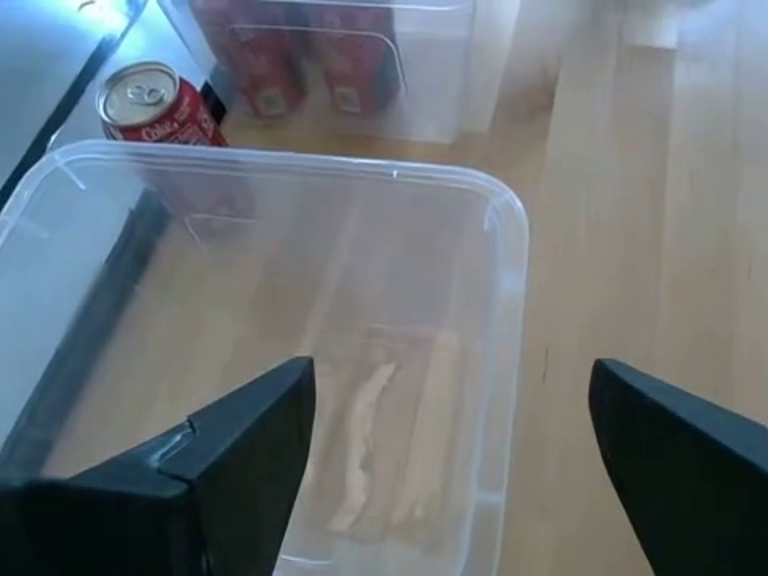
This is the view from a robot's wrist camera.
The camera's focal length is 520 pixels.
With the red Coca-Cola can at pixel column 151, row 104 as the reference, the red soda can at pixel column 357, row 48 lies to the right in the picture.
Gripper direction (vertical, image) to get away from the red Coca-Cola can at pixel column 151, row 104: down.
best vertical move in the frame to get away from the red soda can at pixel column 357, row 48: down
